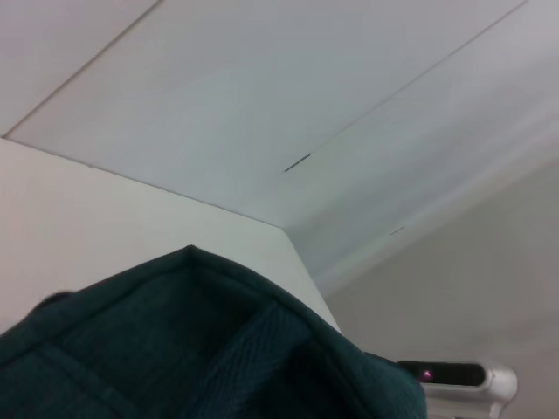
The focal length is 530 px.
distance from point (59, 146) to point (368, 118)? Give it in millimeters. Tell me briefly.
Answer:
386 millimetres or so.
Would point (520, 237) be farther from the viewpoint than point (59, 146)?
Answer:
Yes.
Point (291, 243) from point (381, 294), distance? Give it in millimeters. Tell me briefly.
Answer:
Close to 687 millimetres.
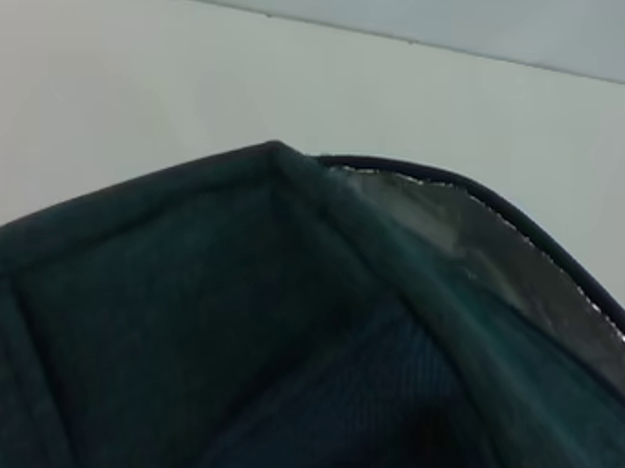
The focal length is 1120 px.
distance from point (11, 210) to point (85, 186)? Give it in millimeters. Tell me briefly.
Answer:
38 millimetres or so.
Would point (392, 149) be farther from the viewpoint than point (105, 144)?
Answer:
Yes.
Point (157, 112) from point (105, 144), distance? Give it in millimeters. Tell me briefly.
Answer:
Close to 40 millimetres.
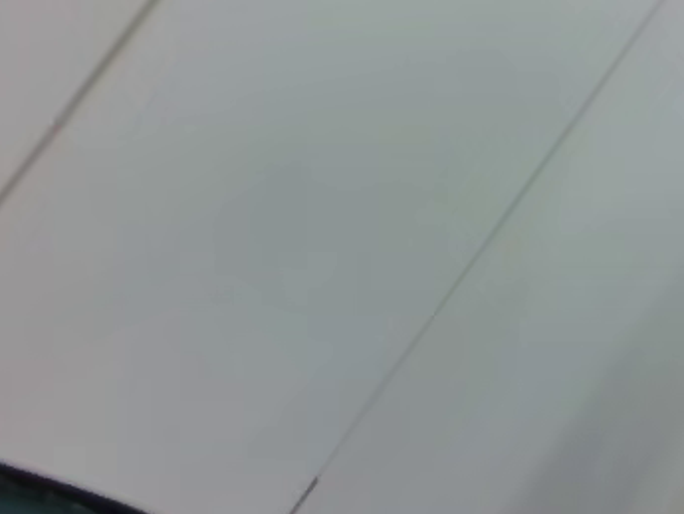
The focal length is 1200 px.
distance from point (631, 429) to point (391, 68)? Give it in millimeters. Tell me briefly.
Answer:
656 millimetres or so.
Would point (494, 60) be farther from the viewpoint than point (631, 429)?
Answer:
No.
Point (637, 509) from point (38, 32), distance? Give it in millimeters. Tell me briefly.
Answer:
Close to 1011 millimetres.
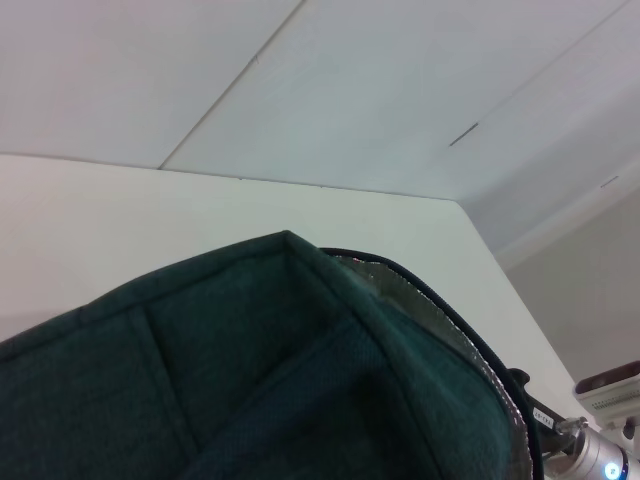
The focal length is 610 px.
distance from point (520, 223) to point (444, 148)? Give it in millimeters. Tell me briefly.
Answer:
584 millimetres or so.
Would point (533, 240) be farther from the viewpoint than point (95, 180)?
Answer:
Yes.
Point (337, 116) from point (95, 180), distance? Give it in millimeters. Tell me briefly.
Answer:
Close to 224 millimetres.
